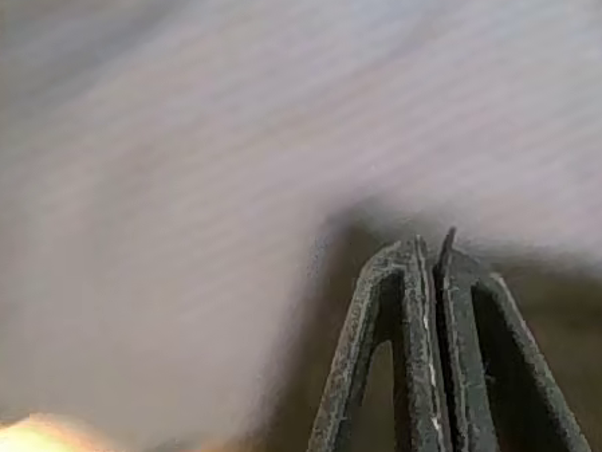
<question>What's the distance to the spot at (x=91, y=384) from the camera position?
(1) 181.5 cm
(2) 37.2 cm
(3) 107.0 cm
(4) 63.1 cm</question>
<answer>2</answer>
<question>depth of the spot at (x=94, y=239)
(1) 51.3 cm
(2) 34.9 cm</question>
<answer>2</answer>
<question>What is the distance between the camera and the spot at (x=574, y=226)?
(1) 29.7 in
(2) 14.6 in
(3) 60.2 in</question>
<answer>2</answer>
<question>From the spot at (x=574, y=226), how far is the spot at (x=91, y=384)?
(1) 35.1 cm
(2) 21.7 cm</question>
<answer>2</answer>
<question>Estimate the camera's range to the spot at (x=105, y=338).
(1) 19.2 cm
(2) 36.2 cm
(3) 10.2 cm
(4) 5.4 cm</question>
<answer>2</answer>
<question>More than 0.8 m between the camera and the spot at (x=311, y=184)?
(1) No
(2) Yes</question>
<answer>1</answer>
